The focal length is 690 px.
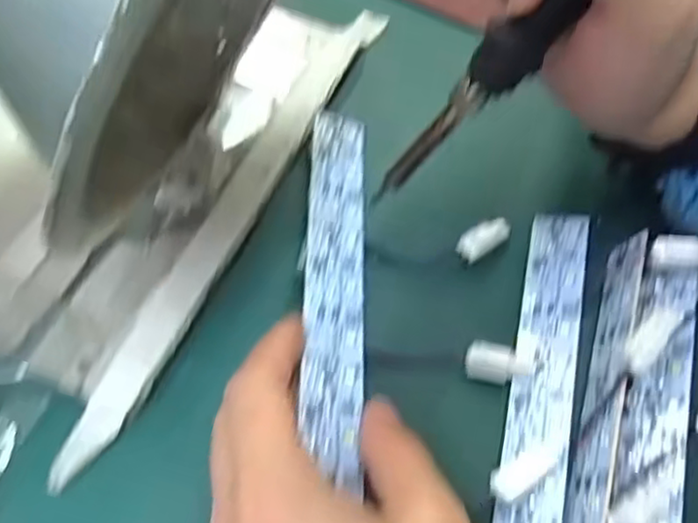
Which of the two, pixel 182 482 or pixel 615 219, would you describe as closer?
pixel 182 482

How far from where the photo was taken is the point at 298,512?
181 mm

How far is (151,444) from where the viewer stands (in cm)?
26.0

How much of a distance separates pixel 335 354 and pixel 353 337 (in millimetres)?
11

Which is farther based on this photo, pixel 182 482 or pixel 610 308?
pixel 610 308

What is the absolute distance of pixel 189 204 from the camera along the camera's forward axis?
29.7 cm

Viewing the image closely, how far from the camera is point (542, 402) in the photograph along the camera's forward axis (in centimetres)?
26.5

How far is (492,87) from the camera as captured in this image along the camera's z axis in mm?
240

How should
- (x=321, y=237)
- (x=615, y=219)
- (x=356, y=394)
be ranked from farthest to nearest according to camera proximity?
(x=615, y=219) > (x=321, y=237) > (x=356, y=394)

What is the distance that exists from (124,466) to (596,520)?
0.563 feet

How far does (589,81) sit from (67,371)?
0.720 feet

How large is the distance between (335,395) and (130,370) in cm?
8.3

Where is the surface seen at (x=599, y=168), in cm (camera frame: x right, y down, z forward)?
(11.8, -4.4, 32.4)

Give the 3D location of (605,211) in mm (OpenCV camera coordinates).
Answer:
(124, -24, 332)

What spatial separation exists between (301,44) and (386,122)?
7.5 centimetres

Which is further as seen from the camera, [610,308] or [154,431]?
[610,308]

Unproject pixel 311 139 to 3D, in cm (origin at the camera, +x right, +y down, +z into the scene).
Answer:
(-1.7, -5.6, 32.1)

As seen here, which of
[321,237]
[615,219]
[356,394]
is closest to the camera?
[356,394]

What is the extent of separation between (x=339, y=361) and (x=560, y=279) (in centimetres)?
10.5

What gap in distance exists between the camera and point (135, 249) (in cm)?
29.5

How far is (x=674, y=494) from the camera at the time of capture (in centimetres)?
24.6

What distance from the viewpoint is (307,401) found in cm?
23.7

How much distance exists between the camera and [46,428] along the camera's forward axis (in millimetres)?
255
